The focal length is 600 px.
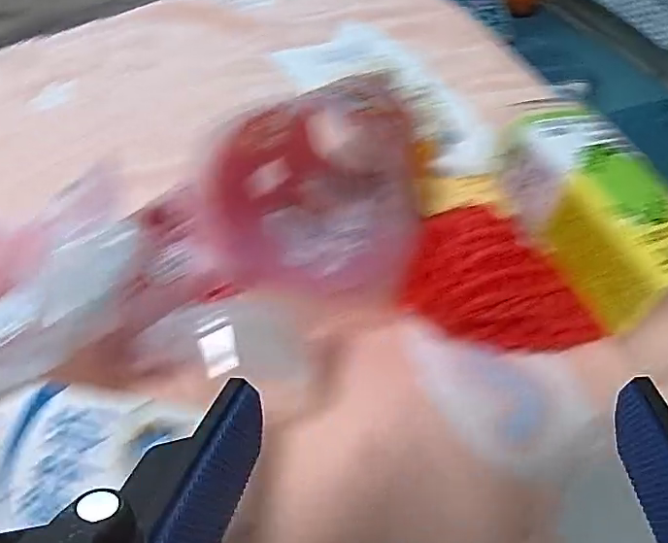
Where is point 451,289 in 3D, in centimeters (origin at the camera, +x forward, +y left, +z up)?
(22.0, -4.4, -0.7)

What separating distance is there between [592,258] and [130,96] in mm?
344

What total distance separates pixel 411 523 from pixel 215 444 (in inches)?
4.83

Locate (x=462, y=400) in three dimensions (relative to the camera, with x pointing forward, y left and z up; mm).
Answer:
(228, -50, -51)

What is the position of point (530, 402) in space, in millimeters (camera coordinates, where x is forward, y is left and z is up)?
(223, -76, -53)

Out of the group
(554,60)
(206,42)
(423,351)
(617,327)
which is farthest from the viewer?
(554,60)

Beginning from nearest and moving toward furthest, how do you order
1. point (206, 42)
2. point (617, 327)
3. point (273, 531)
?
1. point (273, 531)
2. point (617, 327)
3. point (206, 42)

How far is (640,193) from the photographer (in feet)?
0.732

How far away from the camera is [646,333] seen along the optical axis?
0.237 metres

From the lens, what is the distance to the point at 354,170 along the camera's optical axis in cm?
21.8

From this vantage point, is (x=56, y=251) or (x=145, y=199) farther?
(x=145, y=199)

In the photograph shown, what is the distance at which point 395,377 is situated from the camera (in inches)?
9.42

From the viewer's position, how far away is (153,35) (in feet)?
1.598

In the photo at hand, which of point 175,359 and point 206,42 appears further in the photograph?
point 206,42

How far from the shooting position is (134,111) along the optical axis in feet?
1.319

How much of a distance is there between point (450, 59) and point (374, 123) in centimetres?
22.3

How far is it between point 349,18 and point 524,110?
0.645ft

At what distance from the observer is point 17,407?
0.631ft

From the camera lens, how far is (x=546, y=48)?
1.039 meters

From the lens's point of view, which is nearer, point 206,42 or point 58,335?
point 58,335

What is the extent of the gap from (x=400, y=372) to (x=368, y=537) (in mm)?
72

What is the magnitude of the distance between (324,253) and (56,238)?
10.7cm

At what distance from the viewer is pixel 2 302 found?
19.9cm
